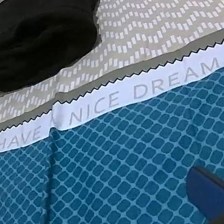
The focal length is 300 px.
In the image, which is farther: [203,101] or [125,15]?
[125,15]

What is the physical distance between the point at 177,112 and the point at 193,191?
149 millimetres

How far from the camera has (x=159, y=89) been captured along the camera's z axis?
30.4 centimetres

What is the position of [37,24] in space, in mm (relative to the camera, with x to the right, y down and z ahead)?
(-99, -118, 389)

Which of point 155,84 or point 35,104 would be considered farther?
point 35,104

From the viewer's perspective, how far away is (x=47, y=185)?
0.28m

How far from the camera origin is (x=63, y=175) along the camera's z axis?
28.6 cm

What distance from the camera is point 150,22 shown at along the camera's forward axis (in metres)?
0.39

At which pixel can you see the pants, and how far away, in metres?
(38,37), 0.395 metres

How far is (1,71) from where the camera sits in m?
0.42

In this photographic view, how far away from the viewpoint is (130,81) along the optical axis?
327mm

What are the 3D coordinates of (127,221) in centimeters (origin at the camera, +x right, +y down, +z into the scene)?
(1.2, 8.3, 22.0)

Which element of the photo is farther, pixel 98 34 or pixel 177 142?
pixel 98 34

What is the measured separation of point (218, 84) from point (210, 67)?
3.1 centimetres

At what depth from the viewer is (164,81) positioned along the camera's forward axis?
30.8 centimetres

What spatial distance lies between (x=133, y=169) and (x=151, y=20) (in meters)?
0.23

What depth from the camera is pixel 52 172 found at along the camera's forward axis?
292mm

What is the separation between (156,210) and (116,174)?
5.1 cm
